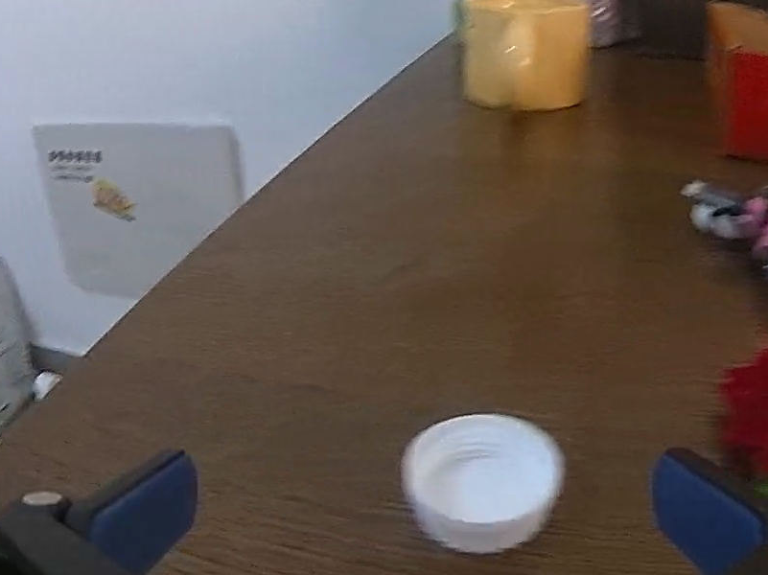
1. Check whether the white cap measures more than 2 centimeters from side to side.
yes
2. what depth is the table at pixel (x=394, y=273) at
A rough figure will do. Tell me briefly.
It's 31 centimeters away.
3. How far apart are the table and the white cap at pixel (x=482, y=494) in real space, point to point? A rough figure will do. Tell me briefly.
approx 15 centimeters
